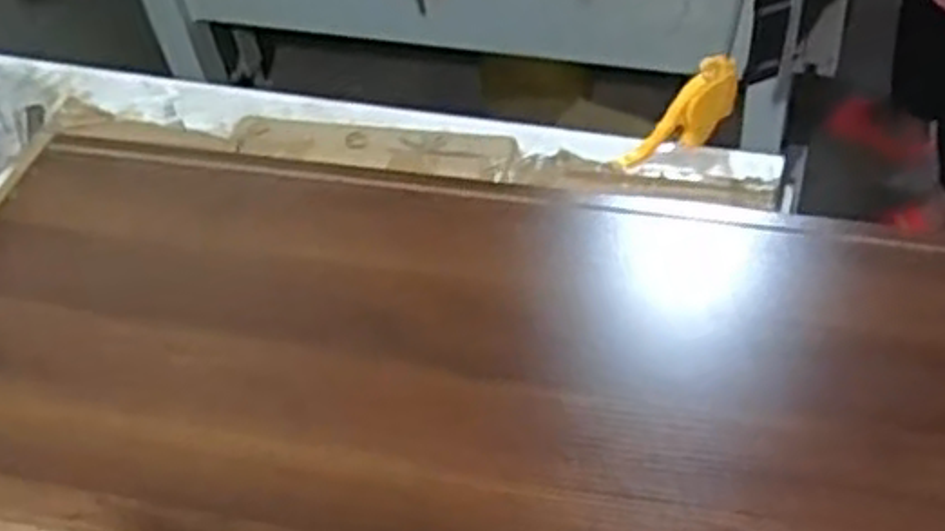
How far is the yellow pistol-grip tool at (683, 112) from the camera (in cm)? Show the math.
Edge pixels: (725, 55), (629, 169)
Physical size parallel to the image plane ≈ 12.3 cm
Size in pixels = sqrt((725 - 629)^2 + (169 - 55)^2) = 149 px
Focal length ≈ 1060 px
Depth = focal length * physical size / size in pixels = 1060 * 12.3 / 149 = 87.5 cm
